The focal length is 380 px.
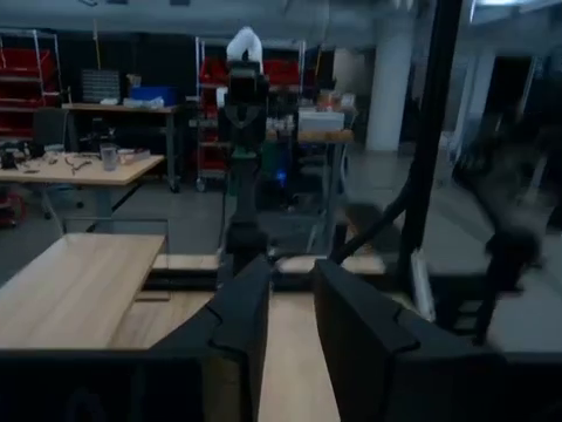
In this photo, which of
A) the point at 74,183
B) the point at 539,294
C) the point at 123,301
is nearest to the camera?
the point at 123,301

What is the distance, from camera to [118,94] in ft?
14.144

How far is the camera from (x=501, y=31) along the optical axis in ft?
15.009

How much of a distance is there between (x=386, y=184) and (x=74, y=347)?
4286 mm

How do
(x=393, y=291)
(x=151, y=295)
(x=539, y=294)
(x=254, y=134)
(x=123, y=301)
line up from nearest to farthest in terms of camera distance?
1. (x=123, y=301)
2. (x=254, y=134)
3. (x=151, y=295)
4. (x=393, y=291)
5. (x=539, y=294)

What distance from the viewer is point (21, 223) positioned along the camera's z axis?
3.398 meters

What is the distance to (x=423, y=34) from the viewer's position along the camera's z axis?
4896mm

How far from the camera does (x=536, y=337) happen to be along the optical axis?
2183 millimetres

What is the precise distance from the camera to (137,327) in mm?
692

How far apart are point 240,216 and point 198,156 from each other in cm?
394.2

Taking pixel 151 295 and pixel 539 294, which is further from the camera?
pixel 539 294

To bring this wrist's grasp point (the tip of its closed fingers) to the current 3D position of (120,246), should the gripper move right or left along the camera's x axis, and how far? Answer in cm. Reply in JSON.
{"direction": "left", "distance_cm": 30.0}

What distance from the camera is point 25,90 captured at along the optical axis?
414.8cm

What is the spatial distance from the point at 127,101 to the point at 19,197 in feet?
5.177

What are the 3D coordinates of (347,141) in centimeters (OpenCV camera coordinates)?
(42.8, -45.5, 250.4)

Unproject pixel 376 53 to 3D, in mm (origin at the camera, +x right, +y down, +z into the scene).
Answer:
(1196, -1986, 4842)

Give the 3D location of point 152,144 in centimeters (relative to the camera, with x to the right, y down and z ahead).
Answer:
(-150.6, -77.5, 438.3)

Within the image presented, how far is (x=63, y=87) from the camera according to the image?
425.8 centimetres

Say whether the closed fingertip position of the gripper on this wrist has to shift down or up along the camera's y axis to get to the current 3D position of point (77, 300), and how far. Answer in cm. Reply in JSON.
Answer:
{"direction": "down", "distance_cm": 10.3}

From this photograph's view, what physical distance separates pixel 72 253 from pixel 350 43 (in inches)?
190.25

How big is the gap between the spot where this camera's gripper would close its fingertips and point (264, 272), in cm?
1.9

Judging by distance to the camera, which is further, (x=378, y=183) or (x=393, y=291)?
(x=378, y=183)

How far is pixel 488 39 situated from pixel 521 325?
372.8 centimetres

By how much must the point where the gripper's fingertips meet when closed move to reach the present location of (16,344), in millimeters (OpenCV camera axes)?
(-307, 132, 305)

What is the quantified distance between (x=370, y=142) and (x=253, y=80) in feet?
15.522

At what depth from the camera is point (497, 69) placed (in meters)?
4.680

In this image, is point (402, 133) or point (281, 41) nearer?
point (281, 41)
